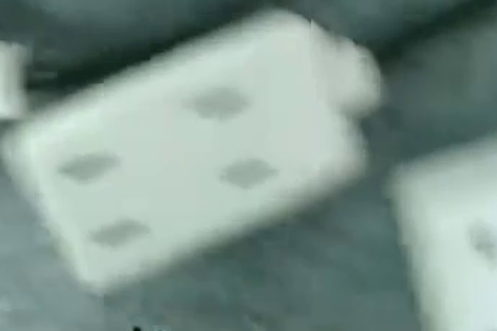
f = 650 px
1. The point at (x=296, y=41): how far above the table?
19 mm
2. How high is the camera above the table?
122 mm
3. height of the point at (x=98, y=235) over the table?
24 mm
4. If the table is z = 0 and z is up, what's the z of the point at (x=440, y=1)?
0 mm
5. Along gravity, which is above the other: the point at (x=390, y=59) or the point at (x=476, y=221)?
The point at (x=476, y=221)
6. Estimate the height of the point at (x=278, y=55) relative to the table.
20 mm
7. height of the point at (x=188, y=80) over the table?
22 mm
